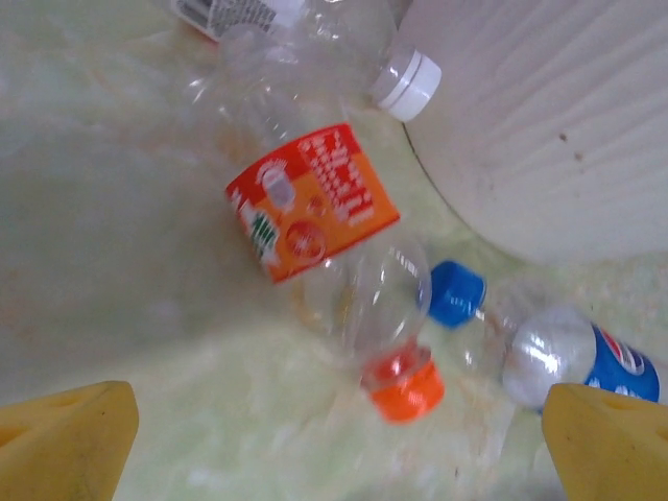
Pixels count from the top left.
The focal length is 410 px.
Input: Which of these two is further from the camera: the surface at (235, 438), the surface at (455, 32)?
Output: For the surface at (235, 438) versus the surface at (455, 32), the deeper object is the surface at (455, 32).
Input: Which of these two is further from the camera: the surface at (640, 151), the surface at (549, 189)?
Output: For the surface at (640, 151) versus the surface at (549, 189), the deeper object is the surface at (549, 189).
Input: Q: distance between the surface at (549, 189) and the surface at (455, 32)? A rough figure will do.
Output: The distance separating the surface at (549, 189) and the surface at (455, 32) is roughly 9 centimeters.
